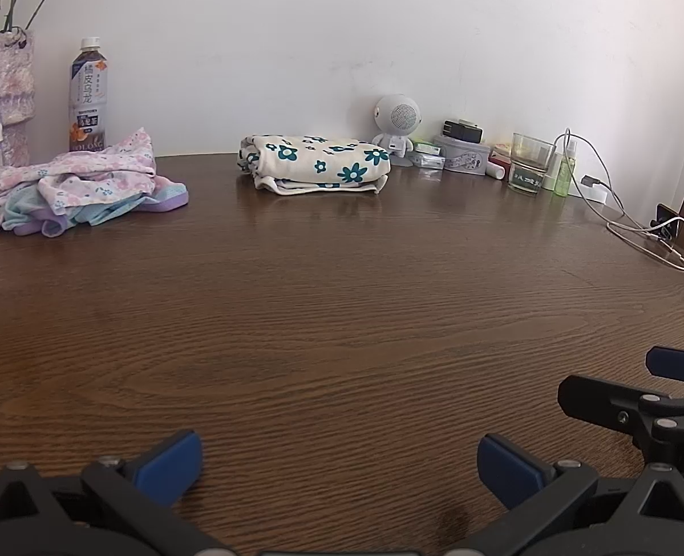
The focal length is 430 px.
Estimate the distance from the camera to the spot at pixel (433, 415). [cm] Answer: 18.9 cm
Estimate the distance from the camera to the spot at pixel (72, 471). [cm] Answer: 12.8 cm
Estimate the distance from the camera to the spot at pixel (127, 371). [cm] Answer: 18.6 cm
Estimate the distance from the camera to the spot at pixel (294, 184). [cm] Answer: 49.4 cm
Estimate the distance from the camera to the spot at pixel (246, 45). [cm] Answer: 63.8 cm
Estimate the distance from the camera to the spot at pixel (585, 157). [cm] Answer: 96.9 cm
